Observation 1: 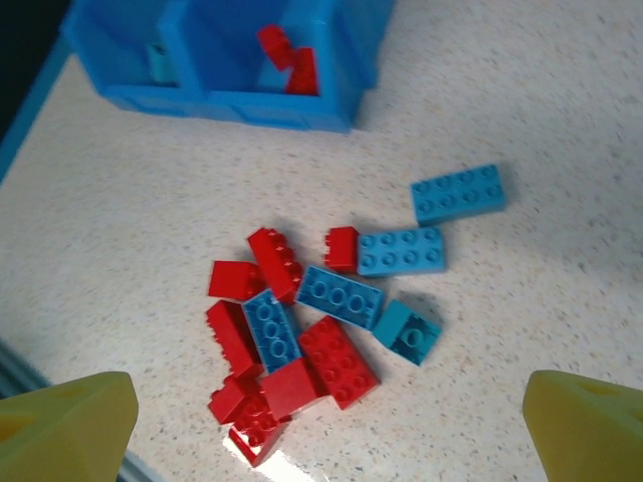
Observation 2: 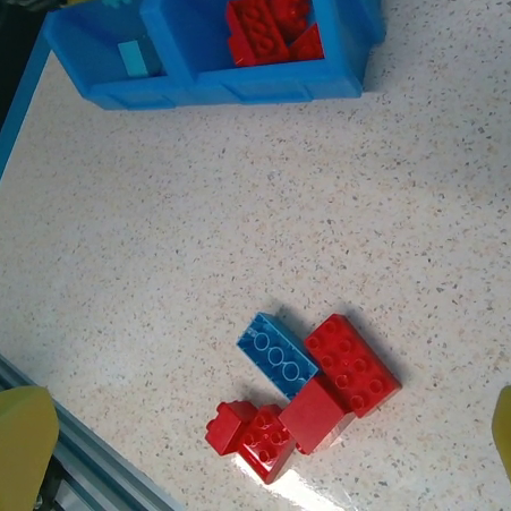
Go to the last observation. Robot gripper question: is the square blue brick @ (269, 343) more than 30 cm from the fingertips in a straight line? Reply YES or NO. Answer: NO
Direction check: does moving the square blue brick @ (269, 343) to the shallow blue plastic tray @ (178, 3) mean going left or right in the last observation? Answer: left
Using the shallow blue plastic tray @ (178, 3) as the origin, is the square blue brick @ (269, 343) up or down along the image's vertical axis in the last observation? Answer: down
